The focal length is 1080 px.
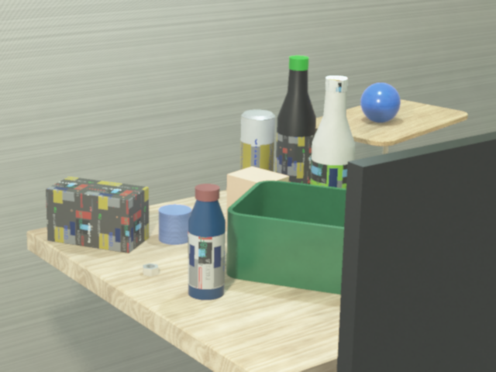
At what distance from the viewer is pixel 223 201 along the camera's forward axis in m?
1.69

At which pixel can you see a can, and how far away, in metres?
[257, 139], 1.674 metres

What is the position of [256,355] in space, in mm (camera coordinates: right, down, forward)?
(9, 186, 1181)

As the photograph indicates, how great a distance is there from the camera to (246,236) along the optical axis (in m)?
1.37

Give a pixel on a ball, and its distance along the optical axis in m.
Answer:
(380, 102), 1.690 m

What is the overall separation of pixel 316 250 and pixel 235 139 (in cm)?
86.9

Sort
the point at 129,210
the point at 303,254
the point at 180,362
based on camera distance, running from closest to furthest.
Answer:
the point at 303,254
the point at 129,210
the point at 180,362

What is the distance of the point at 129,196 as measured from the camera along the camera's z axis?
4.785 feet

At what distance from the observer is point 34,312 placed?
1998 mm

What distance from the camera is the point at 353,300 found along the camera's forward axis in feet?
3.20

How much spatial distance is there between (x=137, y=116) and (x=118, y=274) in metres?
0.68

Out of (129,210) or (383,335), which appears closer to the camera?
(383,335)

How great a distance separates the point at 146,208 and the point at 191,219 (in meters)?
0.21

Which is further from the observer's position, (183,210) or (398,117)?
(398,117)

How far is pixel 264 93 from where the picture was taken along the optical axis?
2.20m

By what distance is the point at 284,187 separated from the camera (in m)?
1.50

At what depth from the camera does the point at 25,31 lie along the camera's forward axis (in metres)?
1.84

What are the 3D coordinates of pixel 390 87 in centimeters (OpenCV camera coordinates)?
(22.6, -15.5, 170.4)

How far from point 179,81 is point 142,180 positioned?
20.3 cm
